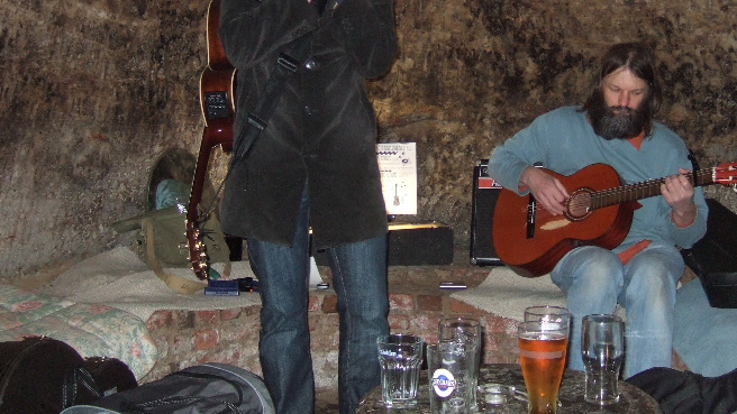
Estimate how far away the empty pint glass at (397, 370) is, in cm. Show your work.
Endpoints: (400, 334), (400, 407)
Actual size ≈ 14.0 cm
Size in the image = 407 - 334 = 73 px
Focal length ≈ 920 px
Depth = focal length * actual size / size in the image = 920 * 14.0 / 73 = 176.4 cm
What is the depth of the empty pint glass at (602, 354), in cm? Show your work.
Endpoints: (602, 314), (602, 406)
Actual size ≈ 18.0 cm
Size in the image = 406 - 314 = 92 px
Depth = focal length * actual size / size in the image = 920 * 18.0 / 92 = 180.0 cm
